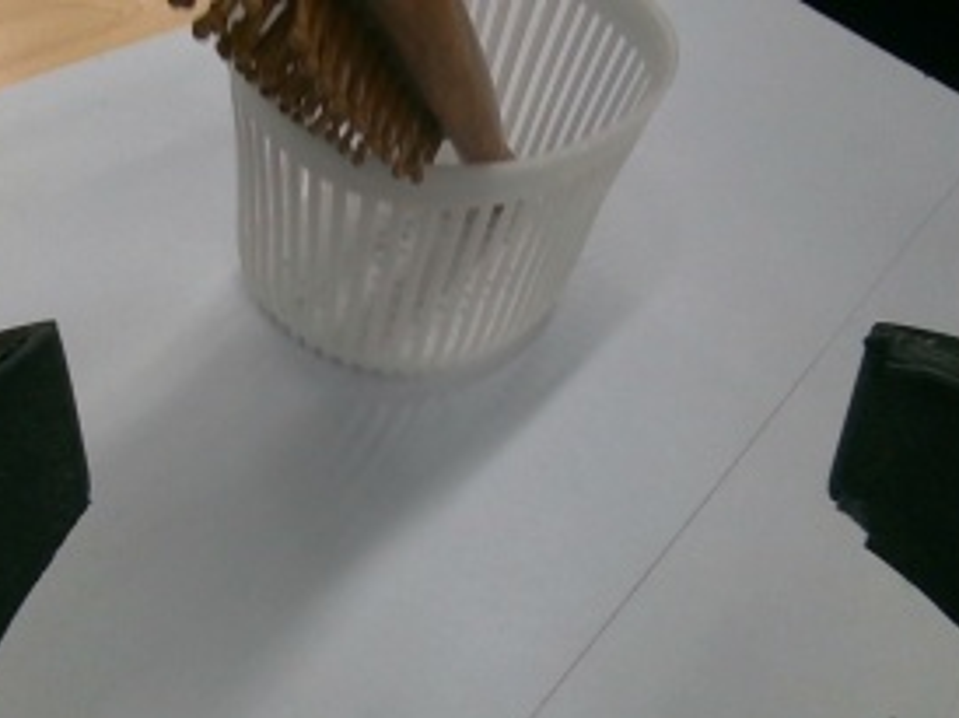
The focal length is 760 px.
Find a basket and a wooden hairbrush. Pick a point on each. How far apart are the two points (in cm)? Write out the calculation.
Basket: pixel (407, 271), depth: about 20.7 cm
Wooden hairbrush: pixel (369, 64), depth: about 15.1 cm
Difference across the image: about 3.1 cm
Depth difference = 20.7 - 15.1 = 5.6 cm
Total distance = sqrt(difference across the image^2 + depth difference^2) = sqrt(3.1^2 + 5.6^2) = 6.4 cm
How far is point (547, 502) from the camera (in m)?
0.24
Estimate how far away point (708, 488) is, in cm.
25.6
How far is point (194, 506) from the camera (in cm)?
21.9
